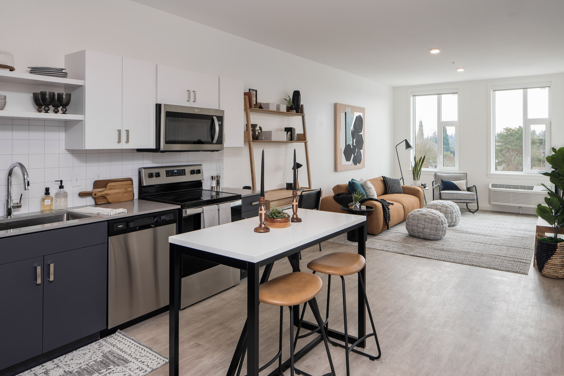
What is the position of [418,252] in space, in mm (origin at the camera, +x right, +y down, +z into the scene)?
(1777, 834, 4863)

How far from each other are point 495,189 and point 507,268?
4.04 meters

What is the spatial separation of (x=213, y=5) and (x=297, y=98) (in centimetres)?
197

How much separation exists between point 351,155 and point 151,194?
14.8 feet

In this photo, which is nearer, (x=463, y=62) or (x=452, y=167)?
(x=463, y=62)

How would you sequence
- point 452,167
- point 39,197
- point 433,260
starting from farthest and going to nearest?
point 452,167 → point 433,260 → point 39,197

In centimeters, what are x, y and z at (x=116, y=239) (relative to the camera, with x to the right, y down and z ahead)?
(-118, 37, 265)

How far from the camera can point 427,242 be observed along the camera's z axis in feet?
17.4

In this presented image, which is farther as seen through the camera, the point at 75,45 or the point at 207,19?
the point at 207,19

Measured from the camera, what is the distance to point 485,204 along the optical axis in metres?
8.06

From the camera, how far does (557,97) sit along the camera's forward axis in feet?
23.5

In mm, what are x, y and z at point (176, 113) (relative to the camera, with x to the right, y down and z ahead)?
(-931, -660, 3297)

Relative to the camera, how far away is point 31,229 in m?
2.22

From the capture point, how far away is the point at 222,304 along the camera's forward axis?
3.26 m

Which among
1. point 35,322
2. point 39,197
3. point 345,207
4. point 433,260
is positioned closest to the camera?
point 35,322

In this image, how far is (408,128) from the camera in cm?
884

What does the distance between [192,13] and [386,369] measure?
11.6 ft

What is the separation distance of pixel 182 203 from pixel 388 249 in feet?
9.93

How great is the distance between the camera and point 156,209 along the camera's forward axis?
289 cm

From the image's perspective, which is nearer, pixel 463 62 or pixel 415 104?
pixel 463 62

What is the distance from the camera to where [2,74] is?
7.63ft

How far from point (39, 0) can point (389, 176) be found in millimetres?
7796

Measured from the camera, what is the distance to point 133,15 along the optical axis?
3.37m
